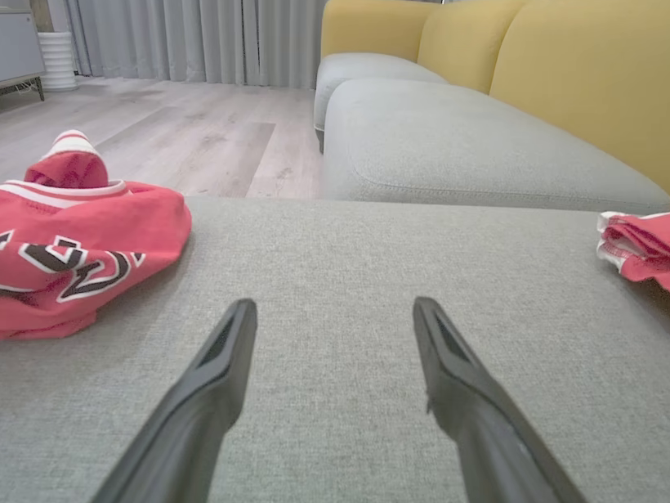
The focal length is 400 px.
Based on this photo, what's the distance between the surface at (590, 250) and the surface at (13, 100)?
a: 1957 millimetres
b: 1211 millimetres
c: 5113 millimetres
d: 3163 millimetres

d: 3163 millimetres

I need to know: is the surface at (23, 323) nearer the camera than the surface at (573, 22) is?
a: Yes
b: No

a: Yes

From where this photo was taken, how far away is the surface at (590, 250)?
a: 708 millimetres
b: 152 millimetres
c: 328 millimetres

c: 328 millimetres

Tell me how far into the scene the surface at (579, 67) sits, measured from the camera.
a: 2365 millimetres
b: 1013 millimetres
c: 1548 millimetres
d: 3612 millimetres

b: 1013 millimetres

How far away does the surface at (333, 479) sit from the point where this was shot?
a: 107 millimetres
b: 153 millimetres

b: 153 millimetres

Compute the norm of the vector from the surface at (635, 234) to the surface at (579, 67).
a: 962 millimetres
b: 600 millimetres

a: 962 millimetres

How much distance lies between the surface at (23, 323) and the surface at (573, 22), point to point?
a: 1338 millimetres
b: 2414 millimetres
c: 4354 millimetres

a: 1338 millimetres

